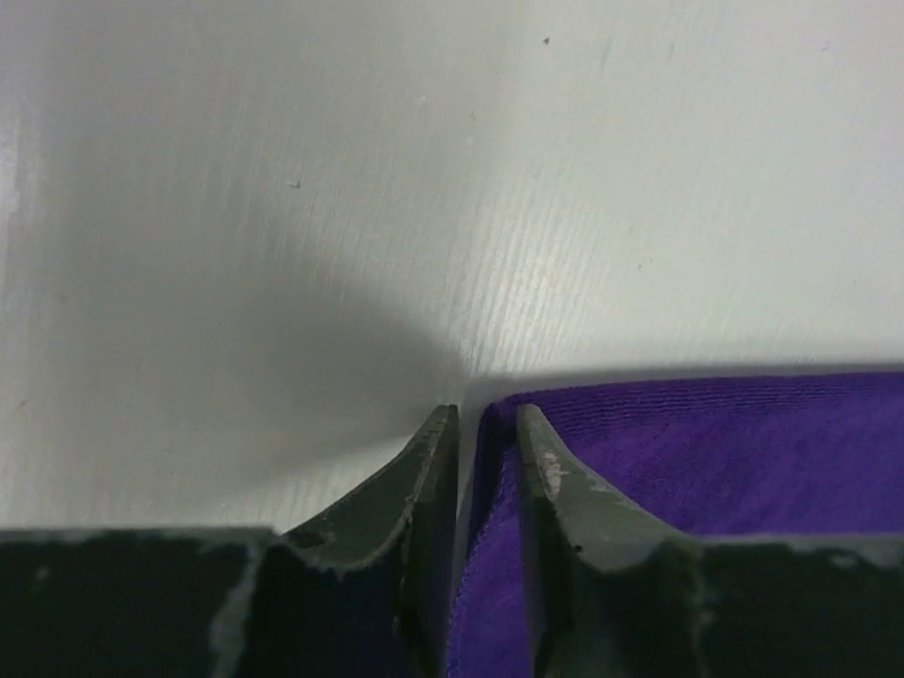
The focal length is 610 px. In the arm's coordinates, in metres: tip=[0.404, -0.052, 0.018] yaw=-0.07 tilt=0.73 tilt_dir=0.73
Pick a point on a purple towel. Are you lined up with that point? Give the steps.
Purple towel: at (843, 452)
Going straight down, the gripper lands at: (471, 405)
Offset right in the image ≈ 0.208 m
Offset up in the image ≈ -0.088 m
Image right, in the arm's axes = (cos(yaw), sin(yaw)) = (cos(-0.07), sin(-0.07)) = (0.998, -0.070)
Image up, in the arm's axes = (-sin(yaw), cos(yaw)) = (0.070, 0.998)
Move = offset right × image right + offset up × image up = 0.208 × (0.998, -0.070) + (-0.088) × (0.070, 0.998) = (0.201, -0.102) m
Target = tip + move = (0.404, -0.052) + (0.201, -0.102) = (0.605, -0.154) m
Length of the move = √(0.201² + (-0.102)²) = 0.225 m
Lined up (within 0.02 m)? 0.225 ≥ 0.02, so no
